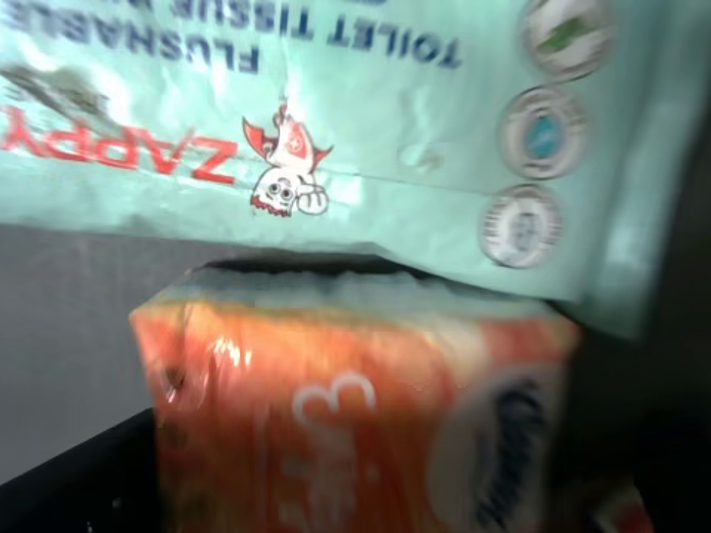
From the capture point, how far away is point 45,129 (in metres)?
0.072

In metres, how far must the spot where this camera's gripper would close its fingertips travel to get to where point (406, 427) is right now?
0.020

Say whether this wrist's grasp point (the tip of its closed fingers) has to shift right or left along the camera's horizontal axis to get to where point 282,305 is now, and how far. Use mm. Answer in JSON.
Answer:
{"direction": "left", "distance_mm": 20}

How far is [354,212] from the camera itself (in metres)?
0.077

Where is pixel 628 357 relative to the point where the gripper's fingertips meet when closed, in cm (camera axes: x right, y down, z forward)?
(5.4, -1.3, 0.9)

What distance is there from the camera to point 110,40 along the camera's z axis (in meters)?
0.069

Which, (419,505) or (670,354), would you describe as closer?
(419,505)

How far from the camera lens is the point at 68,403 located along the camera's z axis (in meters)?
0.110

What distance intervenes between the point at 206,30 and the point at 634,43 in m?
0.064

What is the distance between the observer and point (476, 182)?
0.248ft

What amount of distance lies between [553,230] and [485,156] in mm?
18

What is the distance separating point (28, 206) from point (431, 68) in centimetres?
6.5

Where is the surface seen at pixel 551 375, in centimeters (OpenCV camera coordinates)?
(3.3, 1.8, 7.7)

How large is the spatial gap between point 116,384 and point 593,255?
101 mm

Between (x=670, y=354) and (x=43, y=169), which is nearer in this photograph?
(x=43, y=169)

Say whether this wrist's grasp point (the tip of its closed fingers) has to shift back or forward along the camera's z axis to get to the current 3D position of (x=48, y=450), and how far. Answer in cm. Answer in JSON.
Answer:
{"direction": "forward", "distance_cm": 1.8}

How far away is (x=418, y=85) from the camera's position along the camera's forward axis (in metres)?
0.071

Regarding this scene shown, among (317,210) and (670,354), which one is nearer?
(317,210)

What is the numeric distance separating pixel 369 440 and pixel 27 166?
0.066 meters

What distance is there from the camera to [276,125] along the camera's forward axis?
72 mm

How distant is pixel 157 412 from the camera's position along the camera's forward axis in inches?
3.11

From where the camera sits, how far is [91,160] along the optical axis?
0.074 m

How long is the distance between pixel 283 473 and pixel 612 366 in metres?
0.075

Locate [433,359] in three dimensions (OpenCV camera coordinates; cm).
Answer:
(1.3, 1.5, 7.6)

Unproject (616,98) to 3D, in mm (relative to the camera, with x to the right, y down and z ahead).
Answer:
(42, -27, 73)
